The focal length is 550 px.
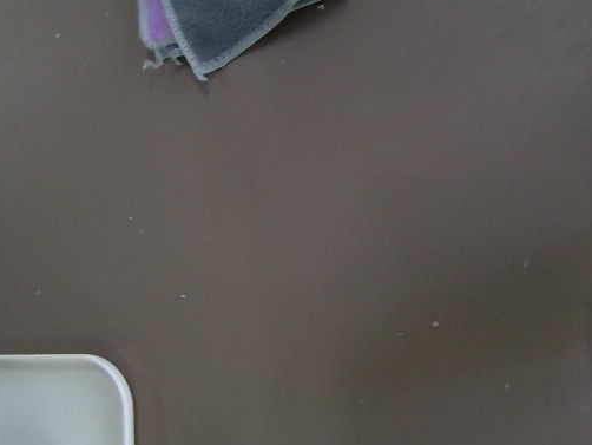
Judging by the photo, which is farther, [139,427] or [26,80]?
[26,80]

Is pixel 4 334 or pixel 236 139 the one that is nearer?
pixel 236 139

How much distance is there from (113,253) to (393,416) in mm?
200

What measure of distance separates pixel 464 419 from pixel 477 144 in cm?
14.2

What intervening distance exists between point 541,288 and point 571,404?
5.7 centimetres

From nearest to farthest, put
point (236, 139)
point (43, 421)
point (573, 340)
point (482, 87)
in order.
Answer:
point (573, 340) < point (482, 87) < point (236, 139) < point (43, 421)

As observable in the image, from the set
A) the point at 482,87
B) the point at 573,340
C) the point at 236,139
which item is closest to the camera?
the point at 573,340

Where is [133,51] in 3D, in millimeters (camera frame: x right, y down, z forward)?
(-103, -109, 358)

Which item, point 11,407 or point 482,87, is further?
point 11,407

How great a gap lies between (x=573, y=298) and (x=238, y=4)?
0.24 meters

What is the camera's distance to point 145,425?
338 millimetres

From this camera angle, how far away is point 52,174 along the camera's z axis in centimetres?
37.5

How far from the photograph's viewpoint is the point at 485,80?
0.28 m

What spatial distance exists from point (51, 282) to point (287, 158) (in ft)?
0.60

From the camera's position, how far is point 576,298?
0.26 metres

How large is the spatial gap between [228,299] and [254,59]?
0.468 feet

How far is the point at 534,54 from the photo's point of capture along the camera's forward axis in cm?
27.3

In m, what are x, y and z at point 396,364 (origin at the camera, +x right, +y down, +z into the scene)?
(0.054, 0.076, 0.287)

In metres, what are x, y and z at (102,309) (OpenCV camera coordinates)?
(-0.125, 0.056, 0.355)

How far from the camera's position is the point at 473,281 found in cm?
27.6

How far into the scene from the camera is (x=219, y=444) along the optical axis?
0.32 m

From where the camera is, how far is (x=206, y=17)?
1.084 ft

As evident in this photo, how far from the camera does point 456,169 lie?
28.3 centimetres
